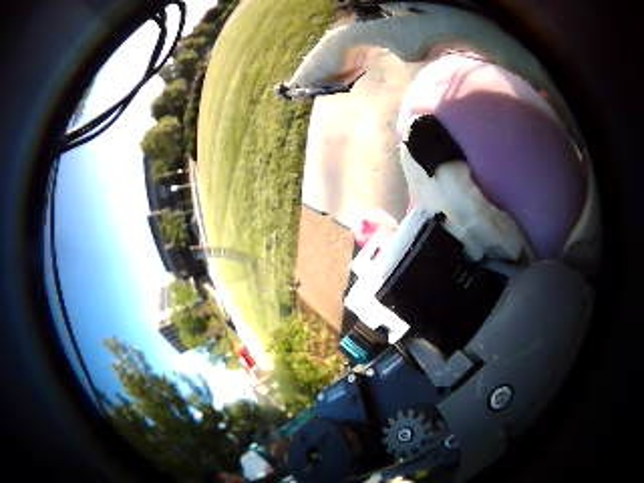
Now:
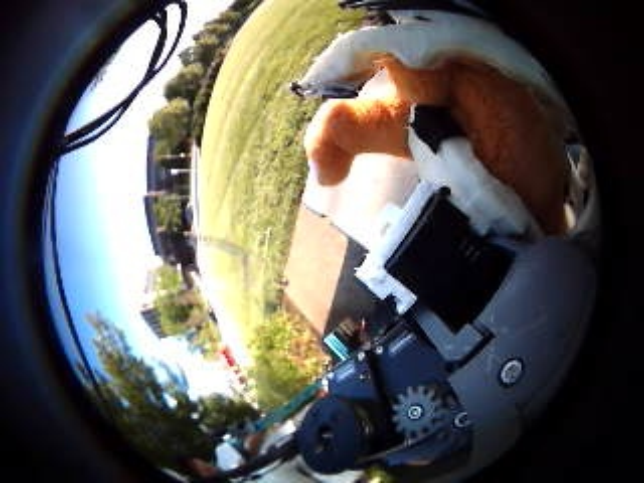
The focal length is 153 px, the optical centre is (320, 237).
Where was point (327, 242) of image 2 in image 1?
[333, 240]
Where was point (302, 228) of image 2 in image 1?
[307, 228]
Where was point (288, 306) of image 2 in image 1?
[303, 307]
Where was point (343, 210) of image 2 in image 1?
[344, 207]
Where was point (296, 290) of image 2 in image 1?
[309, 290]
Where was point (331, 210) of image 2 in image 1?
[332, 207]
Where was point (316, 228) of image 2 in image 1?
[321, 226]
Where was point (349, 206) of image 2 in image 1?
[349, 201]
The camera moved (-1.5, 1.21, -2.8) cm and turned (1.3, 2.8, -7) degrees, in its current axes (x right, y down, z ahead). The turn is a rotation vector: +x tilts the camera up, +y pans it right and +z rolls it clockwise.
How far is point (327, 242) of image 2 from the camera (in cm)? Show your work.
In image 1: (333, 240)
Lens distortion: small
Corrected for the turn = (333, 240) rotated by (-1.3, -2.8, 7) degrees = (325, 245)
Parallax in y = 245 - 242 = 3 px, too small to triangulate
Estimated depth ~ 136.2 cm
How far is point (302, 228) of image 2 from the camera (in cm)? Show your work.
In image 1: (307, 228)
Lens distortion: small
Corrected for the turn = (307, 228) rotated by (-1.3, -2.8, 7) degrees = (300, 229)
Parallax in x = 300 - 302 = -2 px, too small to triangulate
Estimated depth ~ 155.8 cm
